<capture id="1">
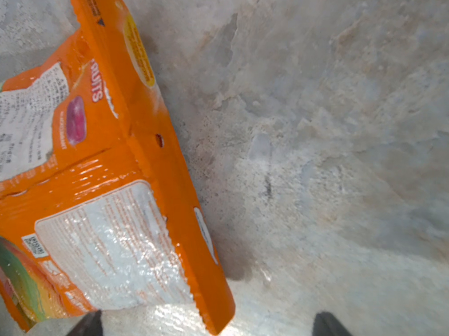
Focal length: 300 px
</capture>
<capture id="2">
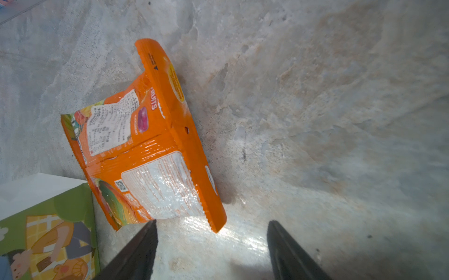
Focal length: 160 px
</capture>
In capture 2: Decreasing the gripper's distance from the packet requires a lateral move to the left.
